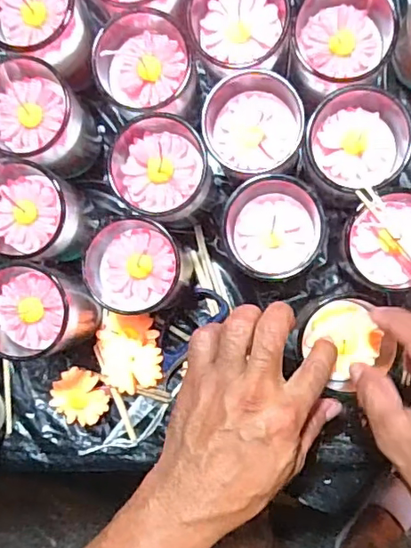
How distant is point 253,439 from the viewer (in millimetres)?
327

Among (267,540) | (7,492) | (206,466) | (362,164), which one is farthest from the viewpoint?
(7,492)

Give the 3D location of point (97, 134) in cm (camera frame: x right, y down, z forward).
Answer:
(-9.2, -11.8, 47.9)

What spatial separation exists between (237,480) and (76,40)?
346mm

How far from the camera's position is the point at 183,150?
412 millimetres

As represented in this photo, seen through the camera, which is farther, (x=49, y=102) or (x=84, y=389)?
(x=84, y=389)

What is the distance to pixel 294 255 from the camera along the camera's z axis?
1.340 ft

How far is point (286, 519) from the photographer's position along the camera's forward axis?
1153 mm

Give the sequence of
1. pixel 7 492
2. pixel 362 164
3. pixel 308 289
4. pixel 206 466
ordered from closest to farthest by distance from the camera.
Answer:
pixel 206 466 → pixel 362 164 → pixel 308 289 → pixel 7 492

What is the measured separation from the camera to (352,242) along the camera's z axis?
394 millimetres

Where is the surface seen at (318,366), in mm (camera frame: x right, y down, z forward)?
(76, 63, 358)

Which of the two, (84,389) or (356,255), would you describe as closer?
(356,255)

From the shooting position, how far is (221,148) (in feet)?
1.348

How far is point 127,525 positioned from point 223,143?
0.272 metres

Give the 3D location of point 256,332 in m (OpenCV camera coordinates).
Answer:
(0.033, 0.037, 0.340)

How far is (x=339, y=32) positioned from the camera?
0.397 meters

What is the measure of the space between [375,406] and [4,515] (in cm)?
121.8

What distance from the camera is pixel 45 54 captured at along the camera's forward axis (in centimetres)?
43.0

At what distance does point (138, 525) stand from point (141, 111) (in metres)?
0.285

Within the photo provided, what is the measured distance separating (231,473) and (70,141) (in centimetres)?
27.7

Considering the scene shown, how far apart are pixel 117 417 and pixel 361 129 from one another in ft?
1.011

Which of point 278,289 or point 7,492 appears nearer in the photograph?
point 278,289

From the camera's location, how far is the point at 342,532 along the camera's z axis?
1126 millimetres
